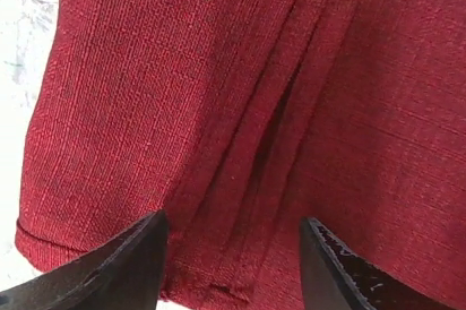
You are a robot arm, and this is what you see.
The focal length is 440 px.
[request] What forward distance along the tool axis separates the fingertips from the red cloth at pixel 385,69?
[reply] Roughly 2.7 centimetres ahead of the tips.
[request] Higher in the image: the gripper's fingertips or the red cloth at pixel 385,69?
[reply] The red cloth at pixel 385,69 is higher in the image.
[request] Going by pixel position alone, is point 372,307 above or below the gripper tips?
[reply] In the image, point 372,307 is below the gripper tips.
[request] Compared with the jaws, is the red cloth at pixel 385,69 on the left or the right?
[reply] right
